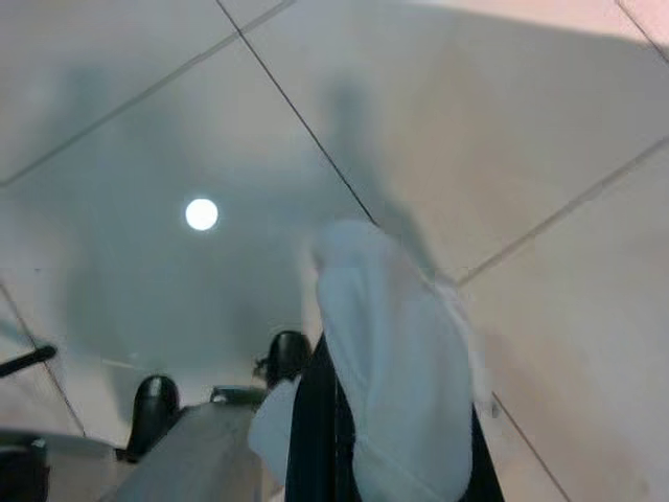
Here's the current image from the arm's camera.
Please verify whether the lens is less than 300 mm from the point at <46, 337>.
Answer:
no
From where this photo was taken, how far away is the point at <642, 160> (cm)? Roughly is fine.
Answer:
71
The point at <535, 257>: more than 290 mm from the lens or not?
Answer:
yes
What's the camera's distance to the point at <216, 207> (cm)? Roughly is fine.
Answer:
69
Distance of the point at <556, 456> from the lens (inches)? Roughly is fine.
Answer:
25
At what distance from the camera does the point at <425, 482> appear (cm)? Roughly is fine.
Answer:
6
